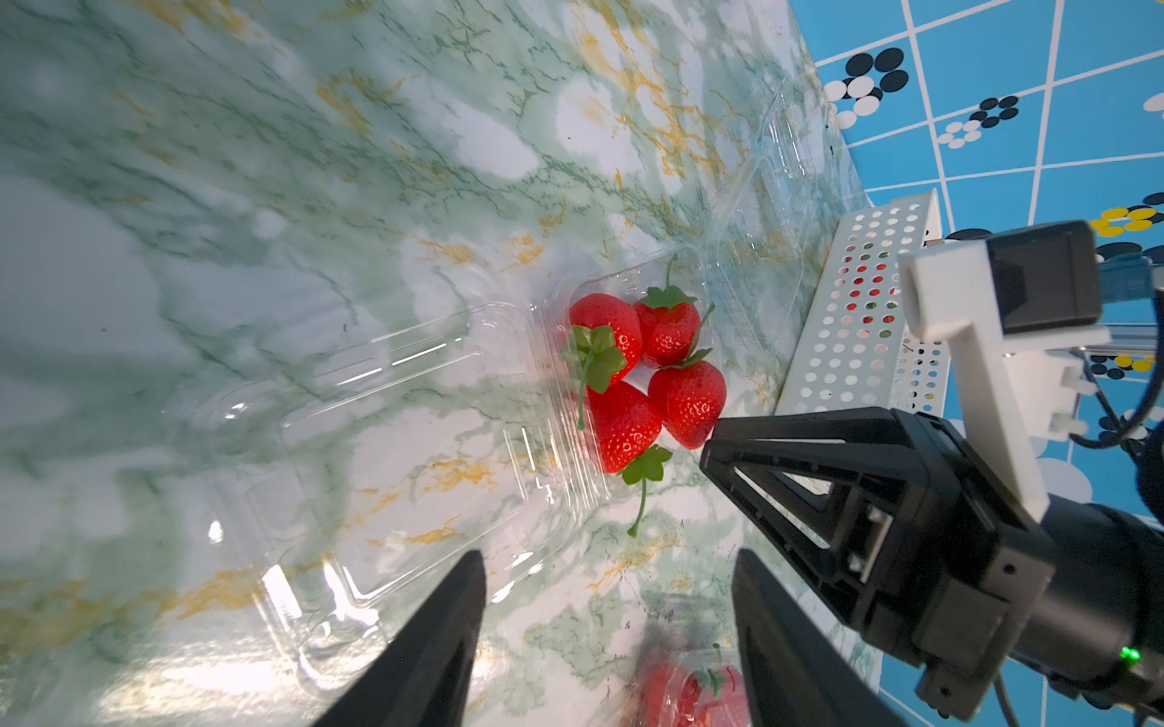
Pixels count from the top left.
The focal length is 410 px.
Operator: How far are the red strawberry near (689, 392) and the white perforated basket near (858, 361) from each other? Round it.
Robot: That's roughly 9 inches.
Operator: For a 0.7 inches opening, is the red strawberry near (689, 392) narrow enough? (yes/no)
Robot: No.
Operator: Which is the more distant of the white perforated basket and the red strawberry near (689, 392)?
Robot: That would be the white perforated basket.
